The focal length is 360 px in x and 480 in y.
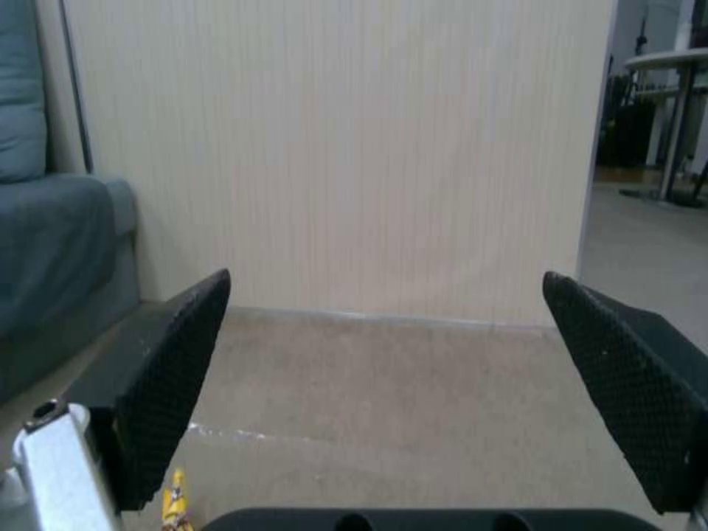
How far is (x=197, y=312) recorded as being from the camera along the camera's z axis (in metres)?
0.10

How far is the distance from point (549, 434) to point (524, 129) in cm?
52.9

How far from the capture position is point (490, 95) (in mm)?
854

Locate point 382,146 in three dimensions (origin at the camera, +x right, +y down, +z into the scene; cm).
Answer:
(7.0, -22.6, 91.4)

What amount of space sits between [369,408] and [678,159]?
3227 mm

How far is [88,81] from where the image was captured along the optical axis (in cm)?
95.8

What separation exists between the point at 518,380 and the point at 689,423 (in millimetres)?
800

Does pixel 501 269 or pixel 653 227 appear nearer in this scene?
pixel 501 269

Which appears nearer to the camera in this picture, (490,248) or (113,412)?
(113,412)

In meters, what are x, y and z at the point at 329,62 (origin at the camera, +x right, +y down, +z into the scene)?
(-0.063, -0.373, 0.878)

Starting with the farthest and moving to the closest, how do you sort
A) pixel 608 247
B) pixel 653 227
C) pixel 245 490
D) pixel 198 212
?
pixel 653 227 → pixel 608 247 → pixel 198 212 → pixel 245 490

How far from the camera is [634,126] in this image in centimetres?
439.0

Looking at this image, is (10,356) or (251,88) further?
(251,88)

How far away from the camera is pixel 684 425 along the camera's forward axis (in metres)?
0.07

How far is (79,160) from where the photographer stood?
1.01m

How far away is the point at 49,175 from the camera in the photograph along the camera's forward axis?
93.9 centimetres

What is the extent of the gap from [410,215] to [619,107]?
484.6cm

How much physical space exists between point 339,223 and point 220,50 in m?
0.45

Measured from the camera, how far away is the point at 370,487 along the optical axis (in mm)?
548

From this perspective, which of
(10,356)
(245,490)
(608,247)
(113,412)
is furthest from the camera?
(608,247)

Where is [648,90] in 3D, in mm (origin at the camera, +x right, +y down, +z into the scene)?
(3533, -1568, 4255)

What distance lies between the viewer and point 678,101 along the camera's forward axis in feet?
8.85

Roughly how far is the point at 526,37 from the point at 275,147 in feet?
2.09
